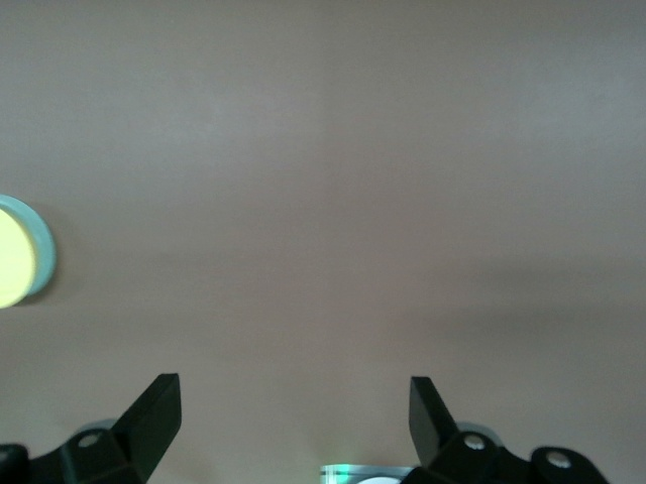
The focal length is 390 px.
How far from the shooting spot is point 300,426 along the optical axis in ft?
2.249

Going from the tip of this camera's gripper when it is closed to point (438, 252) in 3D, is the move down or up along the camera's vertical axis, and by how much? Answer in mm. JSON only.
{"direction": "up", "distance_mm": 46}

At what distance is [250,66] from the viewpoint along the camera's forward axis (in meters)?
0.589

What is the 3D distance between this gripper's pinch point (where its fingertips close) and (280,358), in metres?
0.525

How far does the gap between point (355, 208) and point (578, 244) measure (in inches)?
13.54

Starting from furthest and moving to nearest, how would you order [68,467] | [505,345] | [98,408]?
[98,408], [505,345], [68,467]

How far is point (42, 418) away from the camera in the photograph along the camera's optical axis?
2.401 feet

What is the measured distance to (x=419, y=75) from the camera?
1.869ft

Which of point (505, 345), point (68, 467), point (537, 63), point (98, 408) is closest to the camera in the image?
point (68, 467)

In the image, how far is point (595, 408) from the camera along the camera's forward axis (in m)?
0.630

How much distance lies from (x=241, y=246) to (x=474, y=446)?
1.858 feet

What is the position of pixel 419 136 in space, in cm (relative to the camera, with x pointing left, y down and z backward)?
(-14.1, -16.0, -58.4)

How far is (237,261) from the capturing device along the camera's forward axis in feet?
2.110

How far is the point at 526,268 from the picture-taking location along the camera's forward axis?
0.603 metres

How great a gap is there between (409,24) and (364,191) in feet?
0.810

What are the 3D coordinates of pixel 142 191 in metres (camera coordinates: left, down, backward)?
(0.300, -0.086, -0.638)

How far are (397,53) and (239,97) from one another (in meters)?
0.244

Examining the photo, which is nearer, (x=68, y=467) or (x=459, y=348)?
(x=68, y=467)

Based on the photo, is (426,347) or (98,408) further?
(98,408)

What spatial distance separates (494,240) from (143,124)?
580 mm

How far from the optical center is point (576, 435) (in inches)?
25.22

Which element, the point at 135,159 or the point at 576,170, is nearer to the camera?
the point at 576,170

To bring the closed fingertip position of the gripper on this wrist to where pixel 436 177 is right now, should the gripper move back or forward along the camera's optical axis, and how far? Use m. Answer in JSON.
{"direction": "forward", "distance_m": 0.429}

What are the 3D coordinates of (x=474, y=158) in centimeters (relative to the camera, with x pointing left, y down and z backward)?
(-22.4, -12.7, -58.3)

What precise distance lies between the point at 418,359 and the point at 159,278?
45.5cm

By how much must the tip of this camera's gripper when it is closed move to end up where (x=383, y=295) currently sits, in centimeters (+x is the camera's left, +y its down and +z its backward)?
(-10.3, 2.5, -46.7)

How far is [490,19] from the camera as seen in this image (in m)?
0.549
